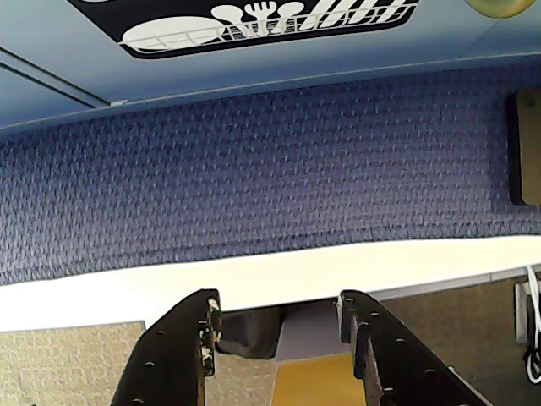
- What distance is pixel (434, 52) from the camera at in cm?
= 29.4
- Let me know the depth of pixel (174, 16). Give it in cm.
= 20.8
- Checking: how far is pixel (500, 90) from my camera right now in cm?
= 32.2
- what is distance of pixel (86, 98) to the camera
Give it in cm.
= 29.0
